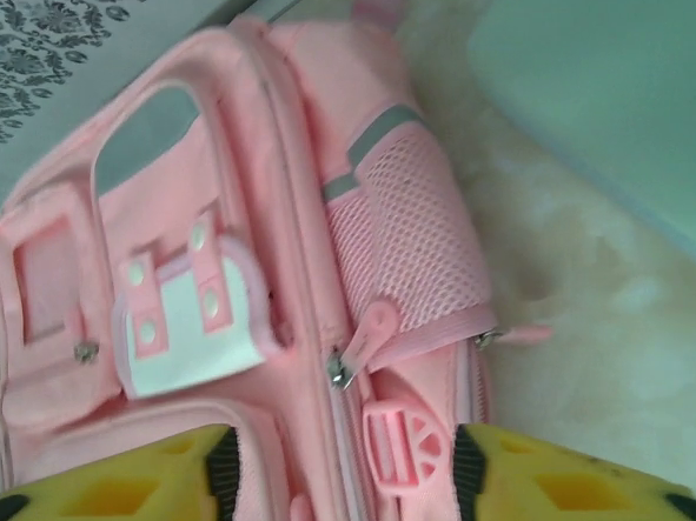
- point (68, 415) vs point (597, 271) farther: point (68, 415)
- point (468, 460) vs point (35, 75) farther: point (35, 75)
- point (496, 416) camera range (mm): 212
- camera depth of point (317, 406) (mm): 187
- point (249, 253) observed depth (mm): 207
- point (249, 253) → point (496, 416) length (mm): 136
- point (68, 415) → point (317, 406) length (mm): 182
